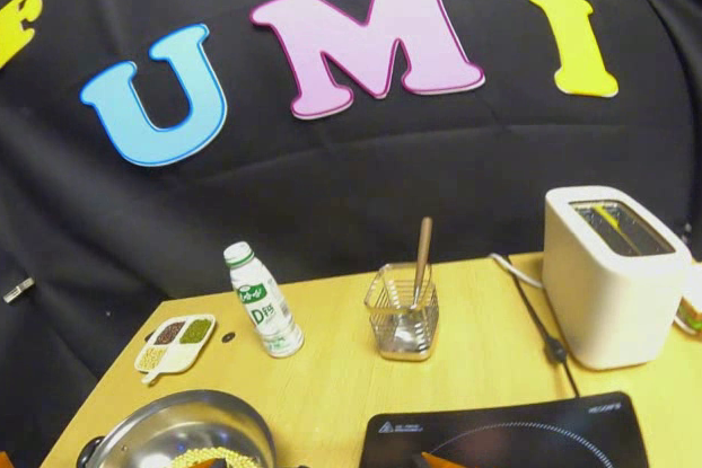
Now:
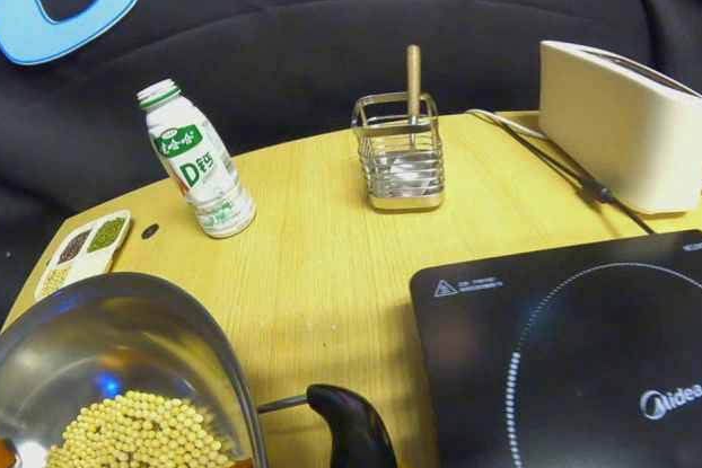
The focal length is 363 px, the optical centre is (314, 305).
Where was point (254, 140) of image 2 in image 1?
[316, 267]
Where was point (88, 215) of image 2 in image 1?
[182, 307]
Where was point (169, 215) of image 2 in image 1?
[243, 328]
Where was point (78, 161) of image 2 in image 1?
[175, 258]
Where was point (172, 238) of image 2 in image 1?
[243, 348]
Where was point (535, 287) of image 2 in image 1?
[445, 435]
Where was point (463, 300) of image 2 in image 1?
[394, 438]
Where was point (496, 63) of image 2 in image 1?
[528, 193]
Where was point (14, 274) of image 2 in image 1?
[111, 332]
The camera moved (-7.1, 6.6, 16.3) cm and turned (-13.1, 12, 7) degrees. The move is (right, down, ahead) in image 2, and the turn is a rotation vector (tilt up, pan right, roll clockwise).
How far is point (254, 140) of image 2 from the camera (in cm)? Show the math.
Match in image 1: (316, 267)
Lens distortion: too large to triangulate
Depth by eye ~ 60.7 cm
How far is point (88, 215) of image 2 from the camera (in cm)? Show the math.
Match in image 1: (182, 307)
Lens distortion: too large to triangulate
Depth by eye ~ 59.4 cm
